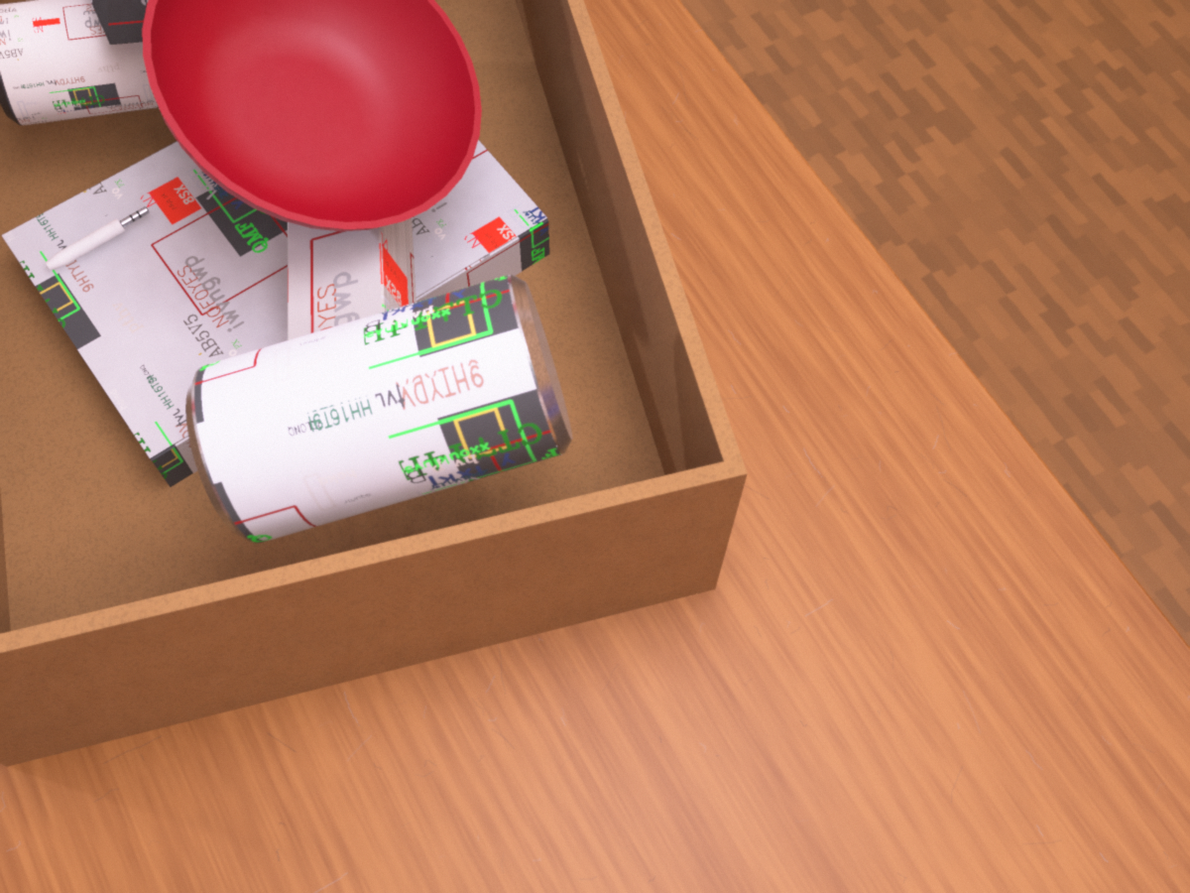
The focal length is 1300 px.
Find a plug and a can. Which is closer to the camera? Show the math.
Plug: at (93, 240), depth ≈ 59.2 cm
Can: at (377, 411), depth ≈ 43.0 cm
Depths: 43.0 < 59.2
Closer to the camera: can
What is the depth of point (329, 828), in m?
0.518
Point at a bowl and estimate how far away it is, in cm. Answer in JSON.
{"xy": [317, 103], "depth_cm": 55.4}
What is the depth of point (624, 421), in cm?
59.5
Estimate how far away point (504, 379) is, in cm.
42.8
